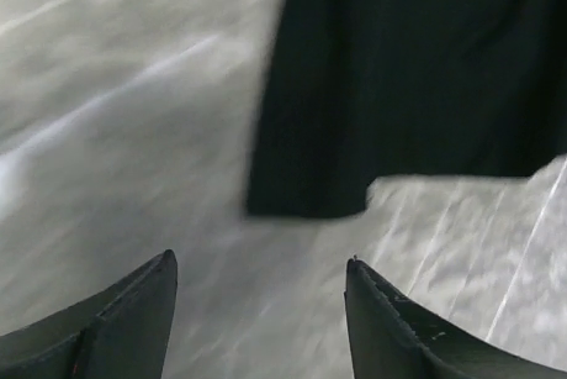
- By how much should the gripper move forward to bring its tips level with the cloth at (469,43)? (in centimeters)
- Around 9.1 cm.
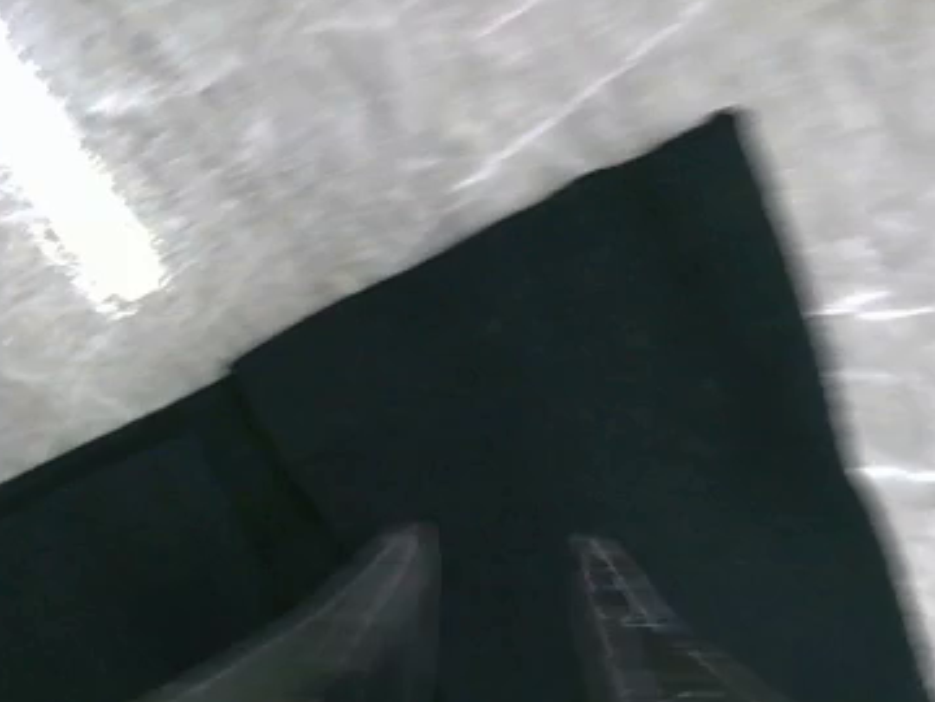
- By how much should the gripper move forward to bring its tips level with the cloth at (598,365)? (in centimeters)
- Around 7.7 cm.
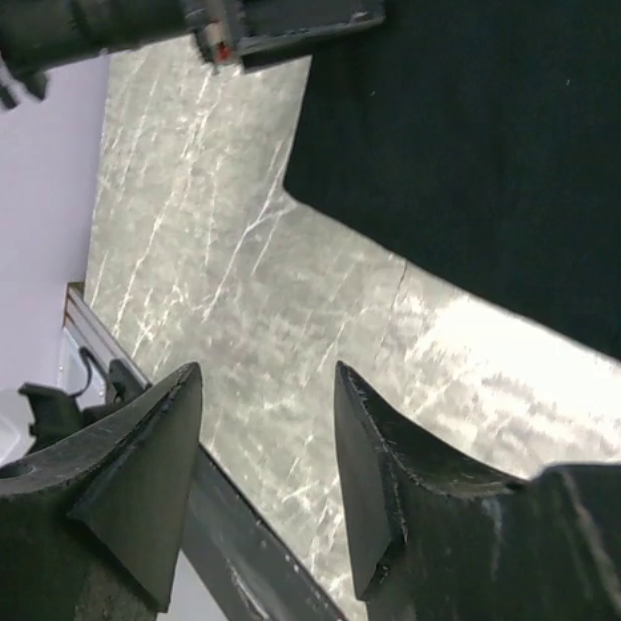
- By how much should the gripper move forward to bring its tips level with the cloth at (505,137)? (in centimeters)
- Around 14.9 cm.
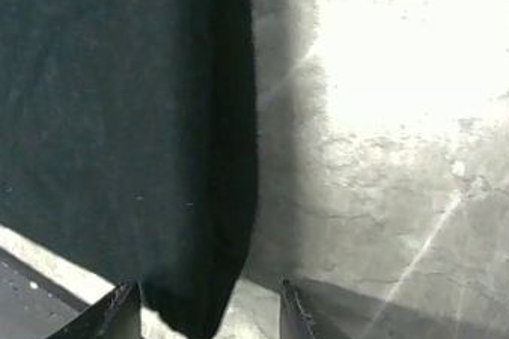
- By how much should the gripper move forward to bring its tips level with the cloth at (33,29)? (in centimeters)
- Around 7.1 cm.
